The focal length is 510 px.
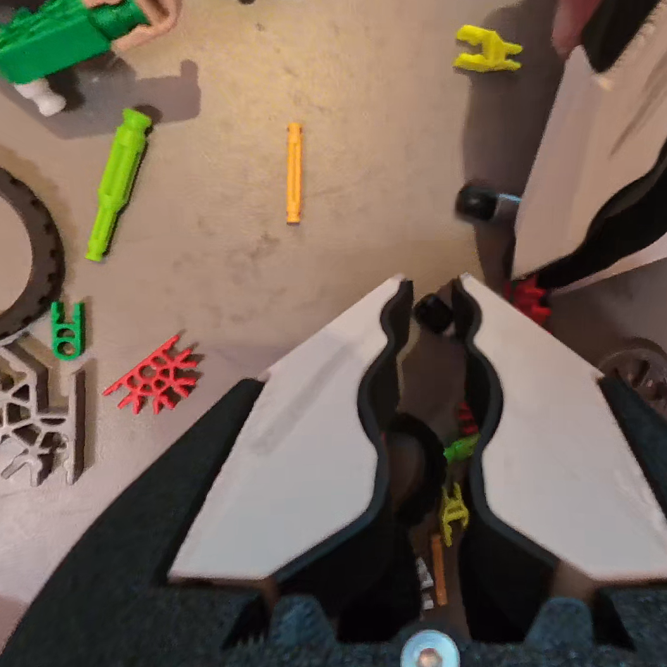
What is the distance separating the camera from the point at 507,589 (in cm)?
6.9

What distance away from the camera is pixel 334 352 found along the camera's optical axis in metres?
0.105

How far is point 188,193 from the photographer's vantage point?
0.143 meters

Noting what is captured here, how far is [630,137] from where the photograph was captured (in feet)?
0.306

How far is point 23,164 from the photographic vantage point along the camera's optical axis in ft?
0.456

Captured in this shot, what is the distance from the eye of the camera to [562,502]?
0.066m

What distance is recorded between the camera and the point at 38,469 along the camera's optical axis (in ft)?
0.472

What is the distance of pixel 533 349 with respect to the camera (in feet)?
0.316

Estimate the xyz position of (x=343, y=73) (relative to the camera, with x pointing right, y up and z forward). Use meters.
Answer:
(0.006, 0.071, 0.142)

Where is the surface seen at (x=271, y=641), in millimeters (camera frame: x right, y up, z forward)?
(-6, -34, 59)

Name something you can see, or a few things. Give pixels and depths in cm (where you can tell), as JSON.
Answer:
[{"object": "red connector", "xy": [529, 301]}, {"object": "yellow clip", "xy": [486, 49], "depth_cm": 14.0}]
